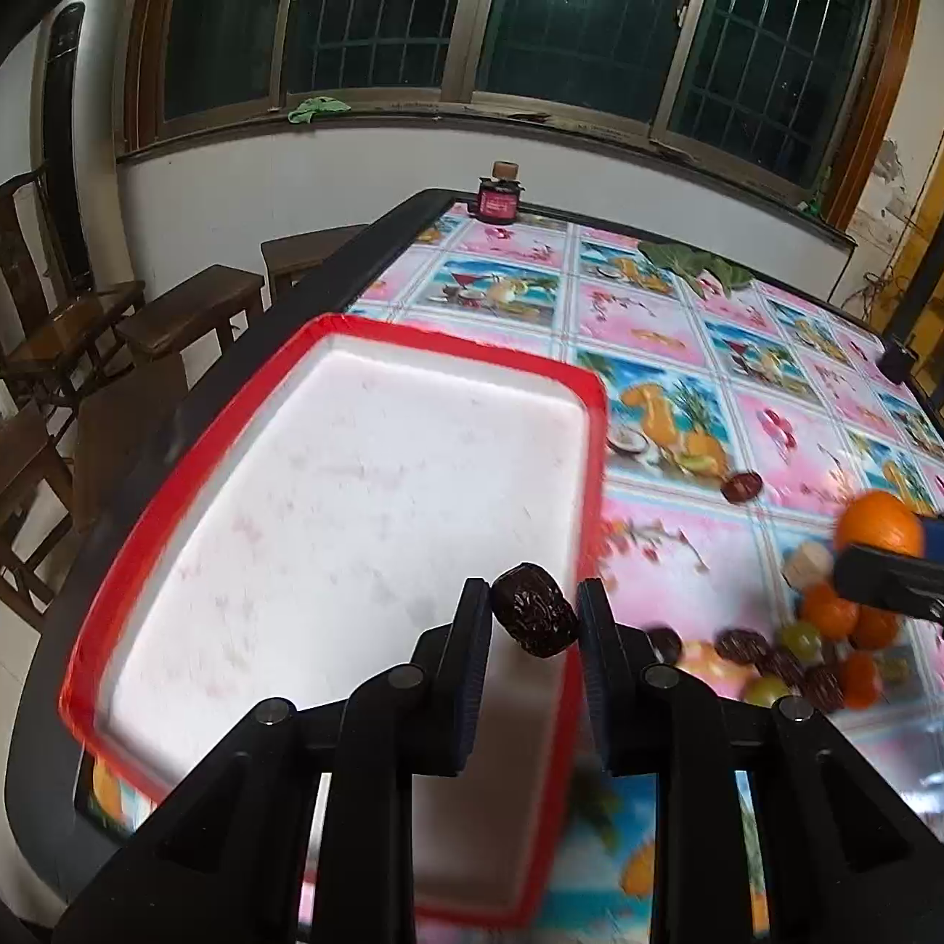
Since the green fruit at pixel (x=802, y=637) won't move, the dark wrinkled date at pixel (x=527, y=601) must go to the right in the image to meet it.
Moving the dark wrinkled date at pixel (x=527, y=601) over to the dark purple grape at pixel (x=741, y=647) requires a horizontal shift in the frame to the right.
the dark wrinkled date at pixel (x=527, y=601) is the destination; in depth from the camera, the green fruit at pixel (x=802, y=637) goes closer
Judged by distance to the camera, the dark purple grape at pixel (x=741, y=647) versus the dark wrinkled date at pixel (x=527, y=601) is farther.
